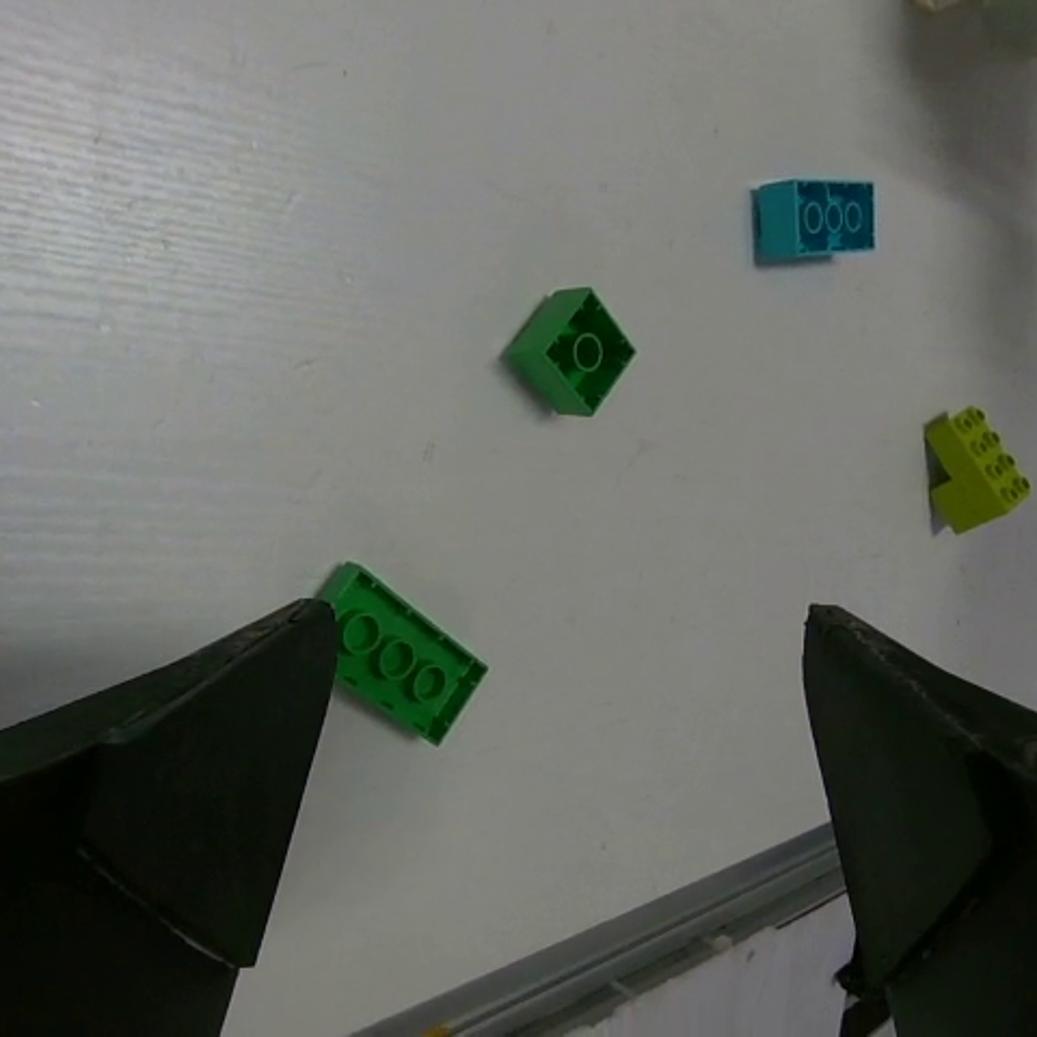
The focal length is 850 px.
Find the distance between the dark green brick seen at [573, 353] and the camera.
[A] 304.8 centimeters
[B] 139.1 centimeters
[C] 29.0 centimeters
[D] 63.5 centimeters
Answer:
C
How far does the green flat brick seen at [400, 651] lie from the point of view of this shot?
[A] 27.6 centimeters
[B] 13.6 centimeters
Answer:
A
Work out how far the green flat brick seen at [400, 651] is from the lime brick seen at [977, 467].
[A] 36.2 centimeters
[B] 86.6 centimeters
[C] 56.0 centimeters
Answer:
A
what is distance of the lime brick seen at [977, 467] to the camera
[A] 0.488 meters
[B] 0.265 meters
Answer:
A
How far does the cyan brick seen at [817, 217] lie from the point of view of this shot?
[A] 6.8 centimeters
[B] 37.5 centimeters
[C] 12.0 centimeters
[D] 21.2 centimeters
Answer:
B
